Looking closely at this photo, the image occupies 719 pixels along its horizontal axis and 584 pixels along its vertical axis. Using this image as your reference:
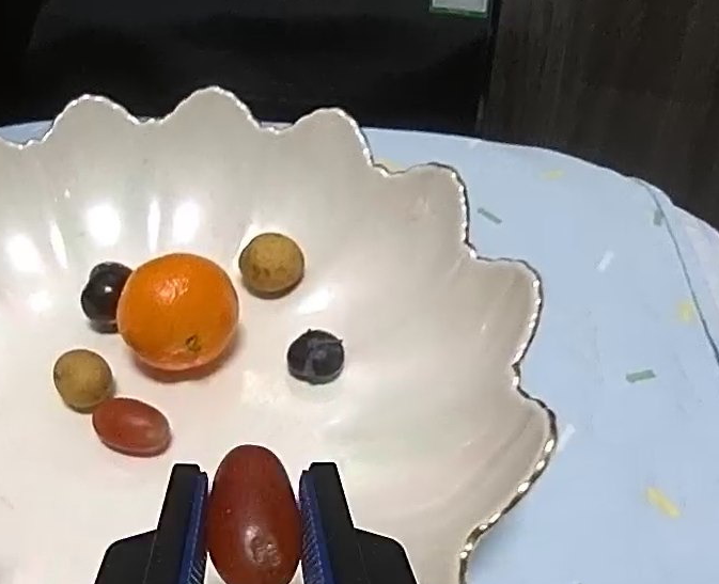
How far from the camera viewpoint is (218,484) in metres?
0.11

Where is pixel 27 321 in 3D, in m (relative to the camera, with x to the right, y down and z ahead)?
(-0.145, 0.013, 0.263)

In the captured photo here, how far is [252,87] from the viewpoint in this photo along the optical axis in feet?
1.67

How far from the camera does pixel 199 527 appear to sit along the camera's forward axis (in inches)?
3.66

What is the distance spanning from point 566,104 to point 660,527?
1.243ft

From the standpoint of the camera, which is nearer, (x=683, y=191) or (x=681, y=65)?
(x=681, y=65)

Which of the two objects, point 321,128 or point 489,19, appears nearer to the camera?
point 321,128

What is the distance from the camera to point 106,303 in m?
0.25

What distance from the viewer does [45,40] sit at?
471 mm

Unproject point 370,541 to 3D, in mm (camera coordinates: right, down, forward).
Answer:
(2, 36, 92)

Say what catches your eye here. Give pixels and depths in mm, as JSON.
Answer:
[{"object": "small table", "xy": [615, 380], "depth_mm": 267}, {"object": "red oval fruit", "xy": [253, 519], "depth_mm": 104}]

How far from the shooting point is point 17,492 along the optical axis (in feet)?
0.67

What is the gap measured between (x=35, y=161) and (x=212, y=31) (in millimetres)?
243

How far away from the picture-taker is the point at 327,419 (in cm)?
24.1

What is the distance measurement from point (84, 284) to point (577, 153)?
41.9 cm

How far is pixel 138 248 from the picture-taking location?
296 millimetres

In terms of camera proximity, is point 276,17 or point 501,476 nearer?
point 501,476

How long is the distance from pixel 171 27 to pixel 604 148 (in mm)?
370
